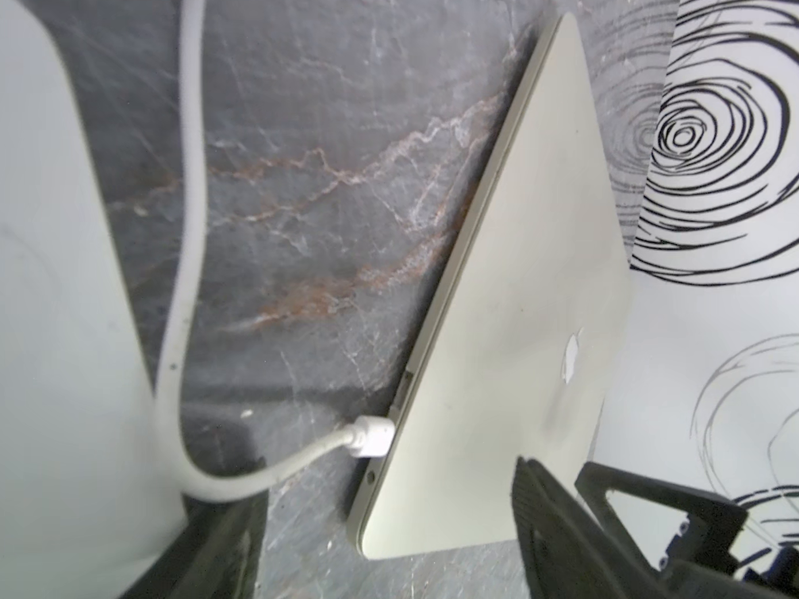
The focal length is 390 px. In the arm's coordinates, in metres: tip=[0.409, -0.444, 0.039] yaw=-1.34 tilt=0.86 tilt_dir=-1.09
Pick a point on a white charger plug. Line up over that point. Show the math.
White charger plug: pixel (371, 434)
Going straight down, the gripper lands at: (320, 427)
Offset right in the image ≈ 0.011 m
Offset up in the image ≈ -0.004 m
Image right, in the arm's axes = (cos(yaw), sin(yaw)) = (cos(-1.34), sin(-1.34)) = (0.229, -0.973)
Image up, in the arm's axes = (-sin(yaw), cos(yaw)) = (0.973, 0.229)
Move = offset right * image right + offset up * image up = 0.011 * (0.229, -0.973) + (-0.004) * (0.973, 0.229) = (-0.001, -0.012) m
Goal = tip + move = (0.409, -0.444) + (-0.001, -0.012) = (0.408, -0.456) m
Distance to move = sqrt((-0.001)^2 + (-0.012)^2) = 0.012 m
Lined up to begin with (within 0.02 m)? 0.012 < 0.02, so yes
